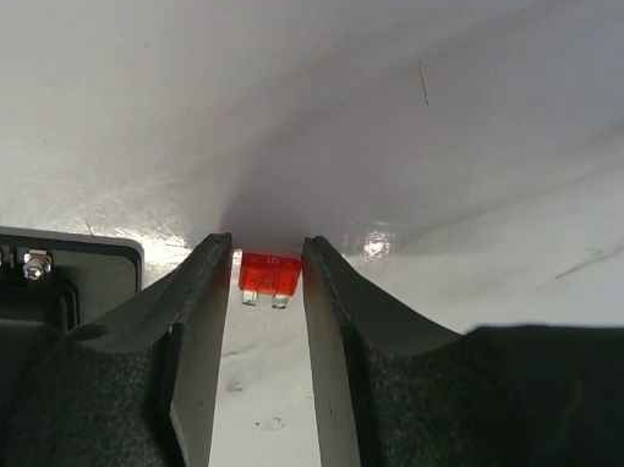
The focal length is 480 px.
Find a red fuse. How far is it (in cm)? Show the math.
Position in the image: (264, 275)
Edge pixels: (240, 277), (296, 284)
Span in pixels = √((296 - 240)² + (284 - 277)²) = 56 px
Actual span ≈ 1.8 cm
Distance = focal length × actual span / span in pixels = 480 × 1.8 / 56 = 15.4 cm
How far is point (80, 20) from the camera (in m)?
0.126
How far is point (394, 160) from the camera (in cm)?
14.2
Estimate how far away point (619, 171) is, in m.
0.144
